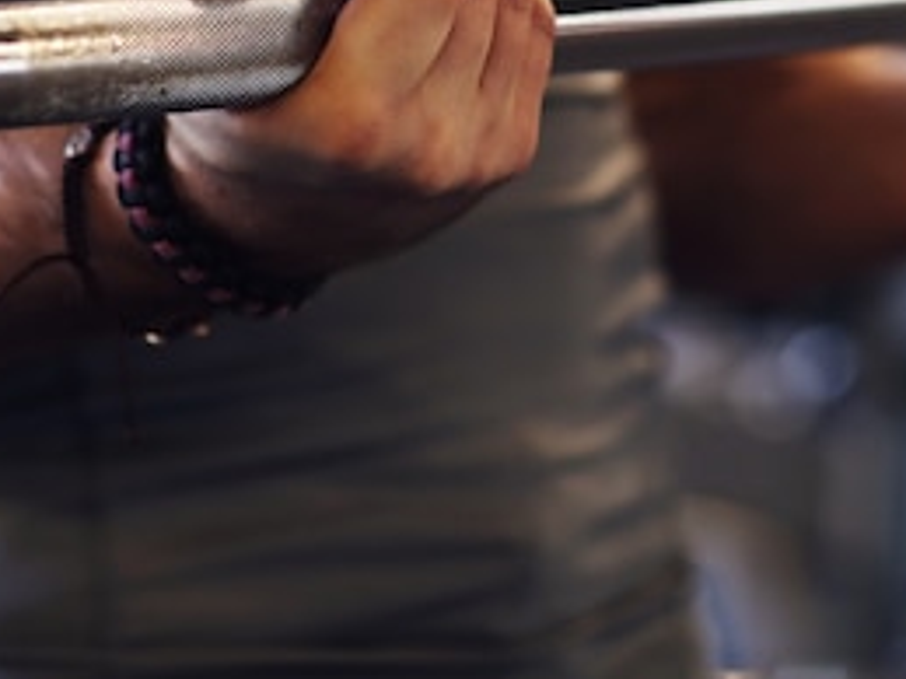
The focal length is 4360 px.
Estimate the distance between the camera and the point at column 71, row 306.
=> 126 centimetres
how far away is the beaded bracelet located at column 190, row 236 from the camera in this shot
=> 121 centimetres
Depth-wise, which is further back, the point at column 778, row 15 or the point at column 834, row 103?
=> the point at column 834, row 103
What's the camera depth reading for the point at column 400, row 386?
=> 138 centimetres
